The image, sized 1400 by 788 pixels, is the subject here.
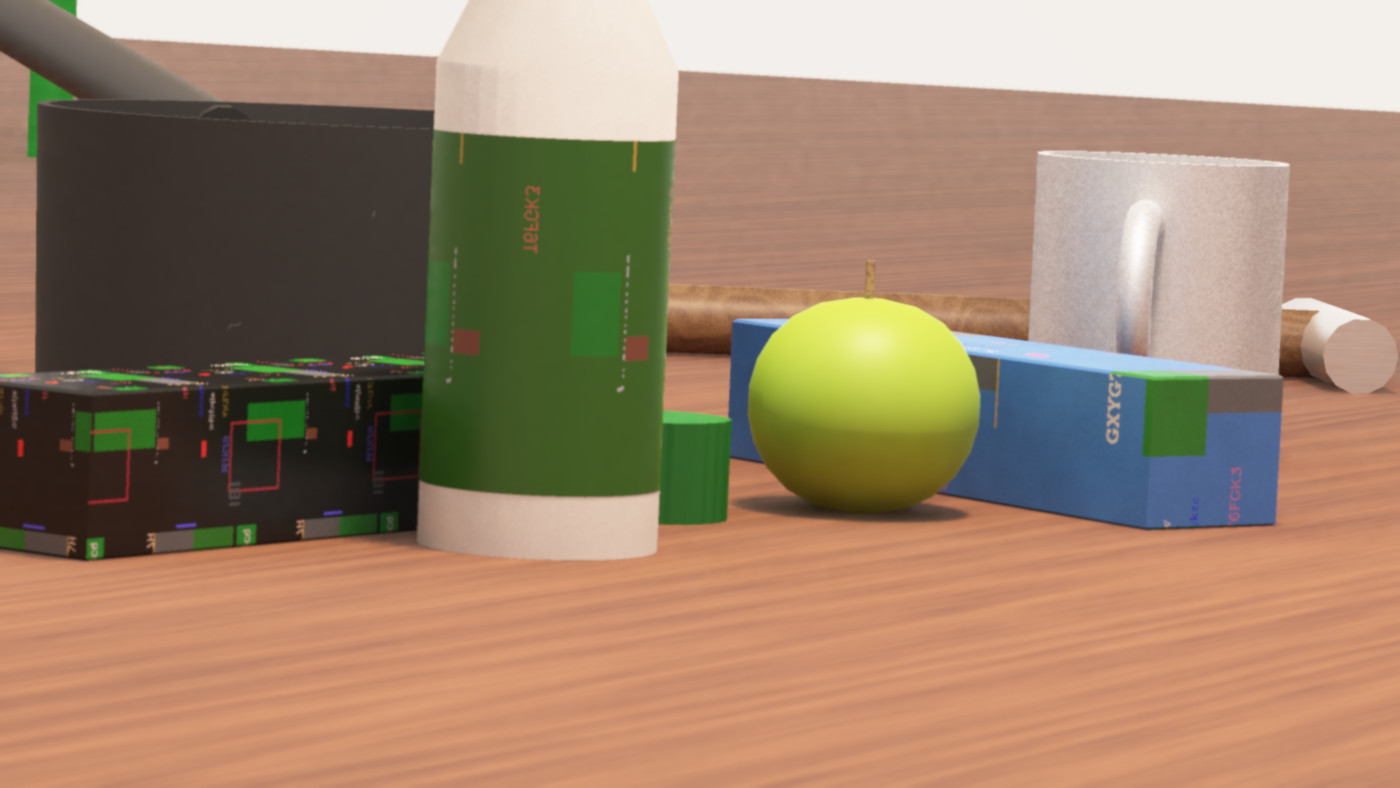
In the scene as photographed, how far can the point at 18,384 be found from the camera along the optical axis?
1.23 metres

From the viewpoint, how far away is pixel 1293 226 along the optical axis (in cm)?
316.8

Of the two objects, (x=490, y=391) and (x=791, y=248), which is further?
(x=791, y=248)

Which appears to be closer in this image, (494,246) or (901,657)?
(901,657)

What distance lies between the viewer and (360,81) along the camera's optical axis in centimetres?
549.2

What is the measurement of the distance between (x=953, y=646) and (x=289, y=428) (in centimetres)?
20.7

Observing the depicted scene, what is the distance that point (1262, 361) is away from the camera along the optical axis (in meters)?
1.56

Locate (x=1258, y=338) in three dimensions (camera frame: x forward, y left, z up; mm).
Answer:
(1560, -163, 16)

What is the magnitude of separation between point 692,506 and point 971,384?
0.09 m

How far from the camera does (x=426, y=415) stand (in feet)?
4.19

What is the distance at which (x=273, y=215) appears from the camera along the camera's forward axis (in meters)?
1.41

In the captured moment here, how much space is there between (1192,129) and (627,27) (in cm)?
389.2

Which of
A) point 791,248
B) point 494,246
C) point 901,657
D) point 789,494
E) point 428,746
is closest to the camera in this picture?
point 428,746

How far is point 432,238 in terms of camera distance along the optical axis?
1275 millimetres

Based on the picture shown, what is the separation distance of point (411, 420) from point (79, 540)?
0.12 metres

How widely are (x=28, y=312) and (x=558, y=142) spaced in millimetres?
771

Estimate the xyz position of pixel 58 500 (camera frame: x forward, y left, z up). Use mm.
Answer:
(1218, 147, -24)

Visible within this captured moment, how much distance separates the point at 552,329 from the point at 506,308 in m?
0.01

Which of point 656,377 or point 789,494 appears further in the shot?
point 789,494

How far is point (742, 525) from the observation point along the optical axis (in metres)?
1.36

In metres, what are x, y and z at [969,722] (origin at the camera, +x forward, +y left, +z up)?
(1.020, -0.052, -0.063)

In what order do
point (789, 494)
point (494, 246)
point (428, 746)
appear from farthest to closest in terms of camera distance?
point (789, 494) → point (494, 246) → point (428, 746)

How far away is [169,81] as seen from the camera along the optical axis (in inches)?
62.27
